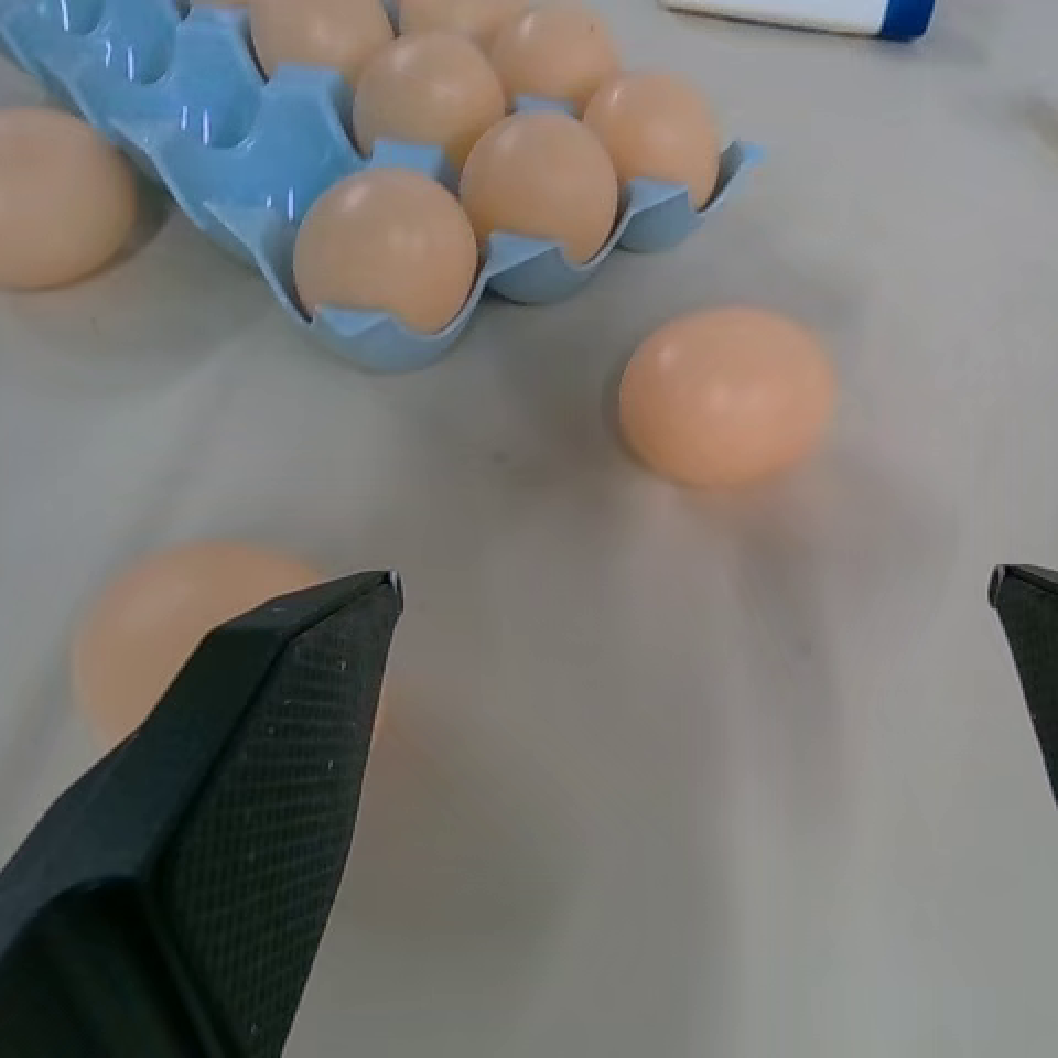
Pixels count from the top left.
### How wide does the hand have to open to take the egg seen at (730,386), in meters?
0.048

